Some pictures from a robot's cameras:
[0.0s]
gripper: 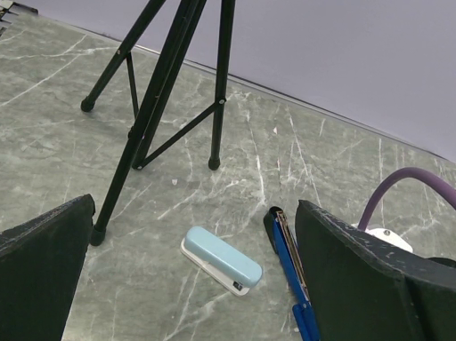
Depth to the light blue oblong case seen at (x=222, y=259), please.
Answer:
Approximately 16.6 in.
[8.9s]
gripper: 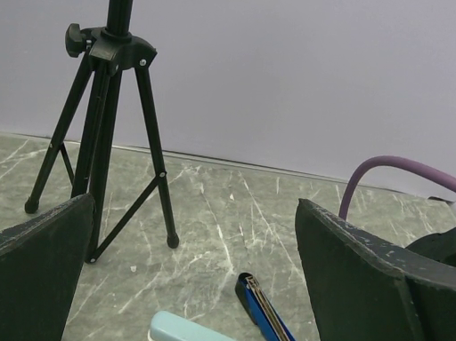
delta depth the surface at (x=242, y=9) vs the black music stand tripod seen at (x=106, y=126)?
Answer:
10.3 in behind.
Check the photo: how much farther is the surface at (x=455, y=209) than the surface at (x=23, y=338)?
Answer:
32.2 in behind.
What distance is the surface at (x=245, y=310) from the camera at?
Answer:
Roughly 18.9 in from the viewpoint.
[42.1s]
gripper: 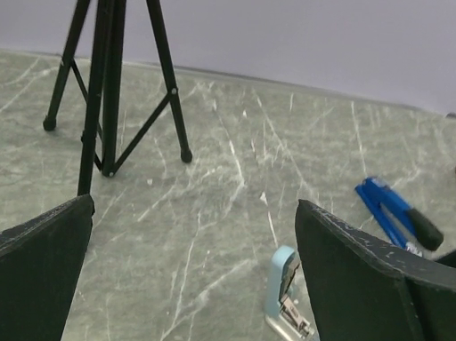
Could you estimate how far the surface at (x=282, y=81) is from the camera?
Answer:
Close to 30.8 in.
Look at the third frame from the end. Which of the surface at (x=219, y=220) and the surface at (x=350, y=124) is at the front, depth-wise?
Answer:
The surface at (x=219, y=220), I think.
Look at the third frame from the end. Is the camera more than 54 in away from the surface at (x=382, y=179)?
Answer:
No.
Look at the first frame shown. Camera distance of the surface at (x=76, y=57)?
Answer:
22.7 in.
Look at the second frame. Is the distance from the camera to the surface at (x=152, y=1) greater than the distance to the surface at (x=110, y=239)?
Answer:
Yes.
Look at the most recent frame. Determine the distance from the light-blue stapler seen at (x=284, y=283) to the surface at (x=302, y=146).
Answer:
13.1 in
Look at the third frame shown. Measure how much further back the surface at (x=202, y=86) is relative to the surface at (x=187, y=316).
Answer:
Depth difference is 11.3 in.
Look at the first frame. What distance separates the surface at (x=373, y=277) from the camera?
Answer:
About 3.2 in.
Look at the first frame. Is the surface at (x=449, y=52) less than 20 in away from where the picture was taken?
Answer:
No.
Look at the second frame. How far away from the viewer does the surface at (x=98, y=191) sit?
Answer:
Looks like 15.1 in.
